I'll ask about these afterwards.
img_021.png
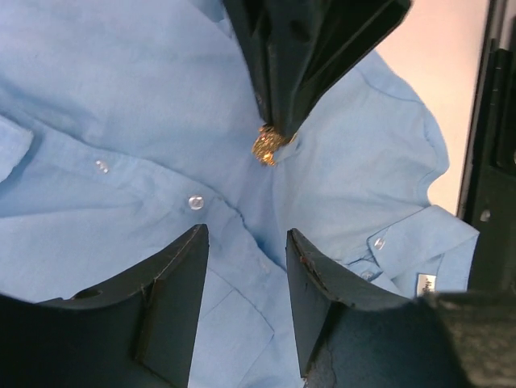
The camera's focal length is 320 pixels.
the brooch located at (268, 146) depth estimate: 0.18 m
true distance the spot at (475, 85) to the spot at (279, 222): 0.29 m
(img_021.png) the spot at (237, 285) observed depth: 0.28 m
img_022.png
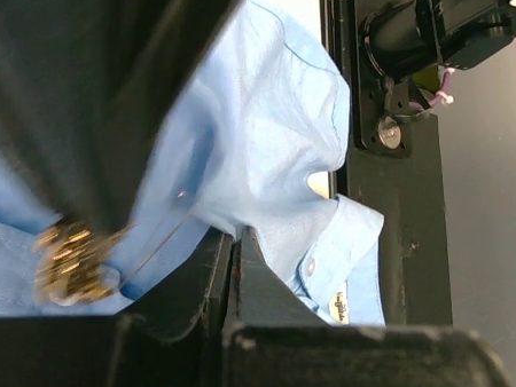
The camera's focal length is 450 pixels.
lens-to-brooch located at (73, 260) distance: 0.10 m
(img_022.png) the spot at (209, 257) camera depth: 0.11 m
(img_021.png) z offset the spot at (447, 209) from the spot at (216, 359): 0.07 m
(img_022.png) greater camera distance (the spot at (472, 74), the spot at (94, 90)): the spot at (472, 74)
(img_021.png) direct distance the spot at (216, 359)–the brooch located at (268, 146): 0.19 m
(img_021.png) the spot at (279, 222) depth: 0.27 m
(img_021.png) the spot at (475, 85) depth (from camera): 0.36 m
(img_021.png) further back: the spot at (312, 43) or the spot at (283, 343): the spot at (283, 343)
